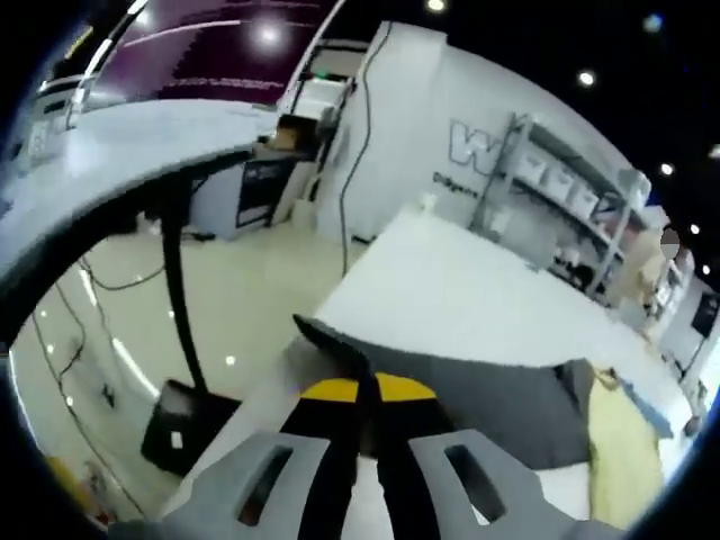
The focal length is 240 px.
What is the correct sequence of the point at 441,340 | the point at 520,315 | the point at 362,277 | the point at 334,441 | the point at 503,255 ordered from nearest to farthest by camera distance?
1. the point at 334,441
2. the point at 441,340
3. the point at 362,277
4. the point at 520,315
5. the point at 503,255

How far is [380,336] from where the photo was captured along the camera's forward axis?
0.166 m

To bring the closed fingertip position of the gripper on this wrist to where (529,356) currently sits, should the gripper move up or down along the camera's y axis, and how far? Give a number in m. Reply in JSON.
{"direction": "down", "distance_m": 0.039}

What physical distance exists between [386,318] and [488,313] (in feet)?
0.450

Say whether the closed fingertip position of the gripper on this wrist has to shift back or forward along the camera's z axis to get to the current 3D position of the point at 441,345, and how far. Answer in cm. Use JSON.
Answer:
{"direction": "forward", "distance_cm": 5.1}

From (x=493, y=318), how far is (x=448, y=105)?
1.998 meters

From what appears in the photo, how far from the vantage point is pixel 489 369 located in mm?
164

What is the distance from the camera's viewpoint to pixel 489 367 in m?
0.167

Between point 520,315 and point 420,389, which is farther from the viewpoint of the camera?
point 520,315

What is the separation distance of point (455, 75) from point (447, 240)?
1.946 m

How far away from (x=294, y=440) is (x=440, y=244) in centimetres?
36.4

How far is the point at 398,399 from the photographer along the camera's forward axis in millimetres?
84

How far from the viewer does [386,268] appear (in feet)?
0.829

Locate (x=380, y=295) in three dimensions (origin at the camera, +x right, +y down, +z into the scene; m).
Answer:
(0.014, 0.022, 0.208)

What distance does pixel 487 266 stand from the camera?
373 mm

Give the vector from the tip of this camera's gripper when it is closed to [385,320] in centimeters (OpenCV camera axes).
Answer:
(1.8, -1.2, 5.8)

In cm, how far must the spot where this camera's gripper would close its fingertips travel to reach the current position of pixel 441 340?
8.6

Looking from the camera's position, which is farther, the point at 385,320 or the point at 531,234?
the point at 531,234

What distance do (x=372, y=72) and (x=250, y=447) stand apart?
2155 mm

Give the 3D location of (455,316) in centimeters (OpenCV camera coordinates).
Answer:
(8.6, 4.4, 21.6)

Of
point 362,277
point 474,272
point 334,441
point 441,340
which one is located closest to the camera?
point 334,441

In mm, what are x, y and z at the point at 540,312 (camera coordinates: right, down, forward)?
(277, 66, 300)

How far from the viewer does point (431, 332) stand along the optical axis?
186 mm

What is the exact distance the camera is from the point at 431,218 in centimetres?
51.4

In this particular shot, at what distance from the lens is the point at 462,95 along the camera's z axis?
1475mm

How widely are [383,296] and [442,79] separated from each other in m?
2.104

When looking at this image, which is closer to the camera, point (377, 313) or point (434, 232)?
point (377, 313)
